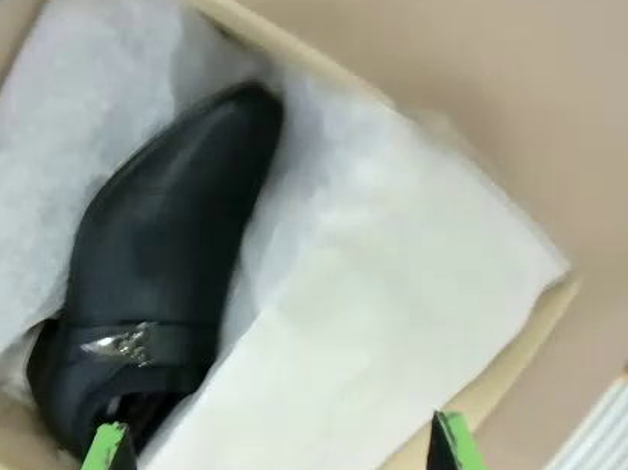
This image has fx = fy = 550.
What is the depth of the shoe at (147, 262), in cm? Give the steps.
Physical size ~ 9.3 cm
Edges: (77, 236), (226, 292)
Apparent size = sqrt((226 - 77)**2 + (292 - 236)**2) = 159 px
Distance = focal length * physical size / apparent size = 550 * 9.3 / 159 = 32.2 cm
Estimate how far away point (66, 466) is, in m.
0.385
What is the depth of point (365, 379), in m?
0.343
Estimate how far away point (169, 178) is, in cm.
29.7
